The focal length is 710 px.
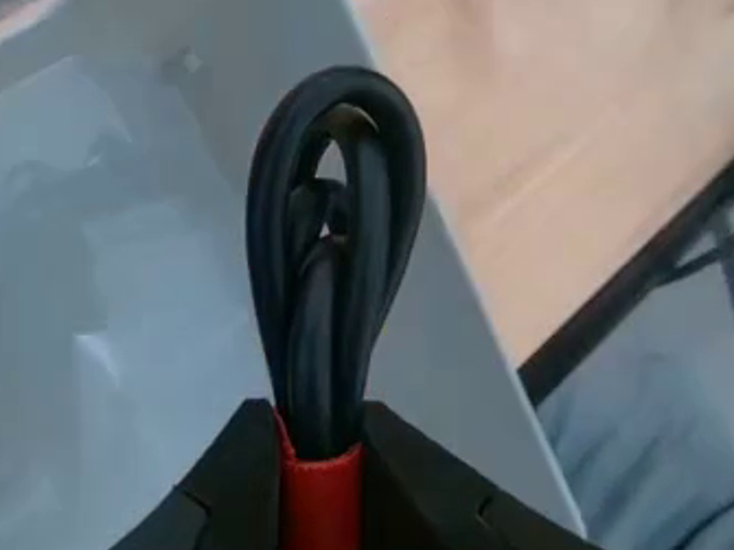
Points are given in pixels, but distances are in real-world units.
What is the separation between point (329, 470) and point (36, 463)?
14.2 centimetres

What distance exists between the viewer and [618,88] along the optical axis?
1.125 ft

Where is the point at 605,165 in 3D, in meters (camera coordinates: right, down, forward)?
(0.106, -0.049, 0.344)

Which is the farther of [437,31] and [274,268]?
[437,31]

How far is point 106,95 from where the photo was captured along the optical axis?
0.654ft

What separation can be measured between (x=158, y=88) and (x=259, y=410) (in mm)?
141

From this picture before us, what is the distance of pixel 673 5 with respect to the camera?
0.359 metres

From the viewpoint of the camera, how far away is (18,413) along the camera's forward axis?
0.617 feet

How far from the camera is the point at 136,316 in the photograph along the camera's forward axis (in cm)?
21.1

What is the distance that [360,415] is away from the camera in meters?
0.095

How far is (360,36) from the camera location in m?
0.154

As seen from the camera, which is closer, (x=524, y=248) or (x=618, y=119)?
(x=524, y=248)

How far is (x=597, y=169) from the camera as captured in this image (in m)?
0.341

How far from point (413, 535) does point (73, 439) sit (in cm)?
15.7

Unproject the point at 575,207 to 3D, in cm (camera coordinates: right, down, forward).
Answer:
(9.0, -2.9, 33.5)

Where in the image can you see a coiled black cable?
(334,224)

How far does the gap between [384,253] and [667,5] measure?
1.032 feet
